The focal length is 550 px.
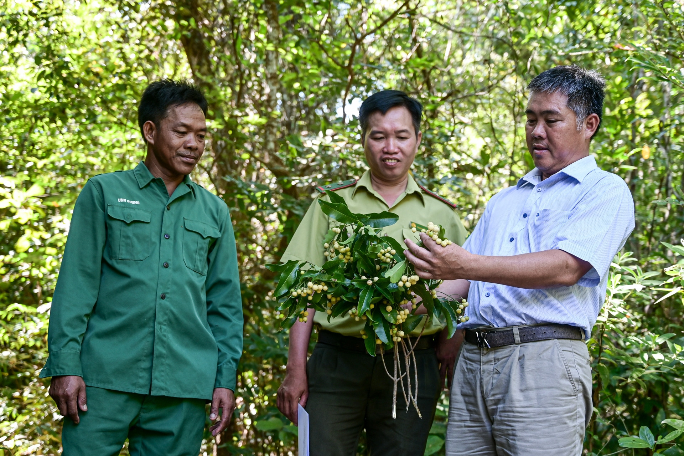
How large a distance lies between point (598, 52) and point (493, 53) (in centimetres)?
254

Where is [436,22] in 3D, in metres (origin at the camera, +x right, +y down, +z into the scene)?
(0.68, -1.47, 3.96)

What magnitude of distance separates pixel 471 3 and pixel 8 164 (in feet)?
14.2

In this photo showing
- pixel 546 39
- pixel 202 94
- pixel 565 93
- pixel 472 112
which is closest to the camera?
pixel 565 93

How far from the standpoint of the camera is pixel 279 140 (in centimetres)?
421

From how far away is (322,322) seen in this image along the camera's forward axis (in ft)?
7.50

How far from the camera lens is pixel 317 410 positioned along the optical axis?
2223 millimetres

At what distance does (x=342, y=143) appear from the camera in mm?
3820

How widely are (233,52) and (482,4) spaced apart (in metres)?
2.09

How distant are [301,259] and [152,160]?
2.42 ft

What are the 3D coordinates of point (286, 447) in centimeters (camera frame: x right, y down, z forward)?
(-40, 156, 394)

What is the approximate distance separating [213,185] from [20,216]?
165 centimetres

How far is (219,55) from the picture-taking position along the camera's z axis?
4.64 m

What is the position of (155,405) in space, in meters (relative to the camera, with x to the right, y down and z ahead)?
(-0.68, 0.65, 2.01)

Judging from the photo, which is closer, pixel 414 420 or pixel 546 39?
pixel 414 420

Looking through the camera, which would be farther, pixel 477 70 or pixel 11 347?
pixel 477 70

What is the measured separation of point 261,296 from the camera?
161 inches

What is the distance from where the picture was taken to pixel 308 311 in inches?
94.5

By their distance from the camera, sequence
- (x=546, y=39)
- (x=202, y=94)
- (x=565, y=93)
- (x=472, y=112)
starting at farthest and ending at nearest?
(x=472, y=112) → (x=546, y=39) → (x=202, y=94) → (x=565, y=93)

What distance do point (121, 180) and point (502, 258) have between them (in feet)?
4.75

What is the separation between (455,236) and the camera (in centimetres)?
243

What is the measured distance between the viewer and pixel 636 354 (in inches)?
116

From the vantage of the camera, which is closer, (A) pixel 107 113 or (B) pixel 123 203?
(B) pixel 123 203
